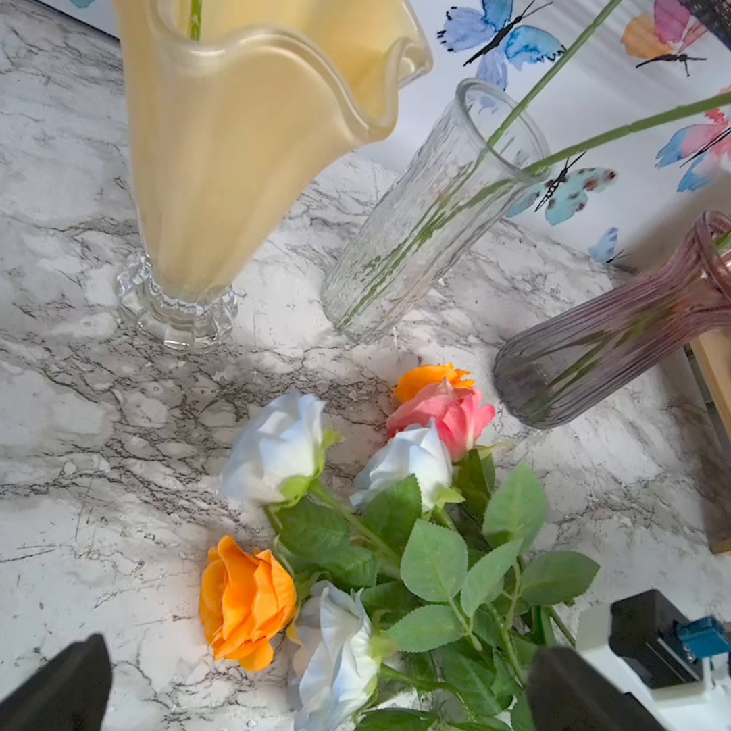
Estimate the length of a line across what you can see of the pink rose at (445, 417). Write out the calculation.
Physical size ≈ 6.1 cm
Edges: (405, 403), (482, 431)
Size in pixels = √((482 − 405)² + (431 − 403)²) = 82 px
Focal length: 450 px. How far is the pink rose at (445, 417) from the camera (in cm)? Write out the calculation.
Distance = focal length × physical size ÷ size in pixels = 450 × 6.1 ÷ 82 = 33.5 cm
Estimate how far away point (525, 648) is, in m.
0.26
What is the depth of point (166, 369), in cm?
33.0
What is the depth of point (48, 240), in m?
0.33
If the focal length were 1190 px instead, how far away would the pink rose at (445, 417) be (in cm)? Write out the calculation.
Distance = focal length × physical size ÷ size in pixels = 1190 × 6.1 ÷ 82 = 88.5 cm
